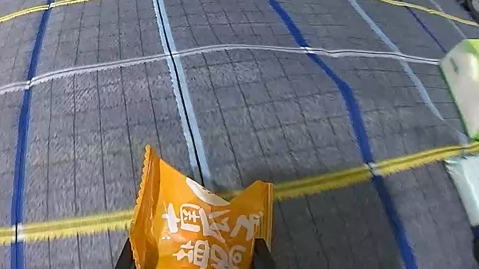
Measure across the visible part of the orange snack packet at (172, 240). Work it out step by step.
True span ≈ 4.4 cm
Edges: (129, 234), (252, 251)
Span in pixels = √((252 − 129)² + (251 − 234)²) = 124 px
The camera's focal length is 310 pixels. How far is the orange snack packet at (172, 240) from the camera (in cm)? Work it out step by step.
Distance from the camera = focal length × true span / span in pixels = 310 × 4.4 / 124 = 11.0 cm
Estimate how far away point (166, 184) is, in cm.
11.7
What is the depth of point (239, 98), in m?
0.186
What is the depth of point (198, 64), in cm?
19.9
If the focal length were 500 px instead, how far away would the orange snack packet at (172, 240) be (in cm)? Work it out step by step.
Distance from the camera = focal length × true span / span in pixels = 500 × 4.4 / 124 = 17.7 cm
